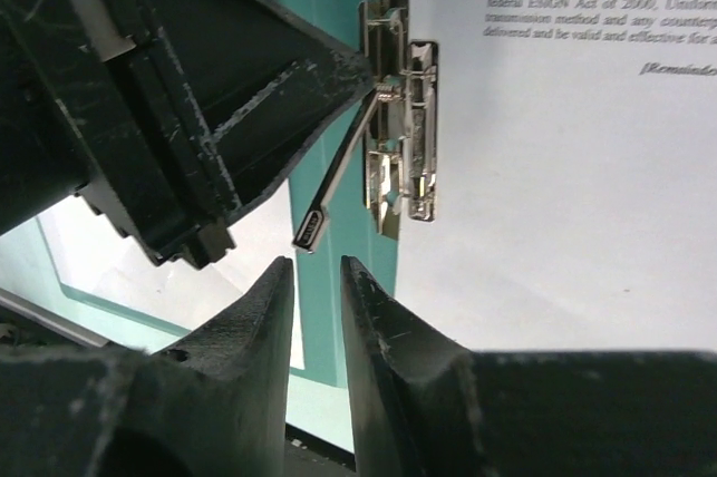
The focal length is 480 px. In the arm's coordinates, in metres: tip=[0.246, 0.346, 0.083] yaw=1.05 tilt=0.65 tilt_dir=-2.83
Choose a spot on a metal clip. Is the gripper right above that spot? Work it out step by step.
Metal clip: pixel (397, 154)
Going straight down, the gripper lands at: (390, 193)
Gap right in the image ≈ 0.003 m
Gap up in the image ≈ 0.018 m
Image right, in the arm's axes = (cos(yaw), sin(yaw)) = (cos(1.05), sin(1.05)) = (0.498, 0.867)
Image up, in the arm's axes = (-sin(yaw), cos(yaw)) = (-0.867, 0.498)
Move = gap right × image right + gap up × image up = 0.003 × (0.498, 0.867) + 0.018 × (-0.867, 0.498) = (-0.014, 0.012) m
Target = tip + move = (0.246, 0.346) + (-0.014, 0.012) = (0.232, 0.358) m
Length of the move = √((-0.014)² + 0.012²) = 0.018 m
Lined up (within 0.02 m)? 0.018 < 0.02, so yes
